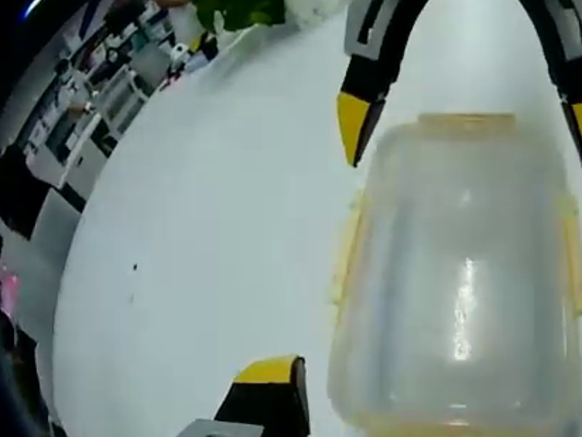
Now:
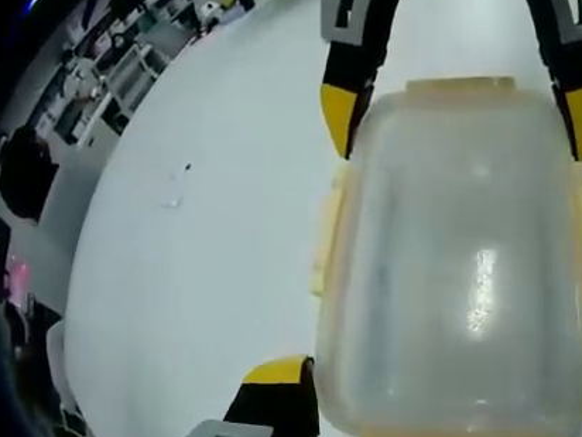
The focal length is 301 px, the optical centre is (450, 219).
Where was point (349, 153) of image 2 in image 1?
moved
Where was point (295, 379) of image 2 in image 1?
on the gripper
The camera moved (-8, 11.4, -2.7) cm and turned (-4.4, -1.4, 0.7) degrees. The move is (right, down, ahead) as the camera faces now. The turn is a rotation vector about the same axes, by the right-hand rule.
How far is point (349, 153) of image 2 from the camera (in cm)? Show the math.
Same point in image 1: it moved, so can't triangulate
Depth ≈ 16.1 cm
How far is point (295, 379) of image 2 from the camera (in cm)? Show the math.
Same point in image 1: it moves with the camera, so can't triangulate
Depth ≈ 8.2 cm
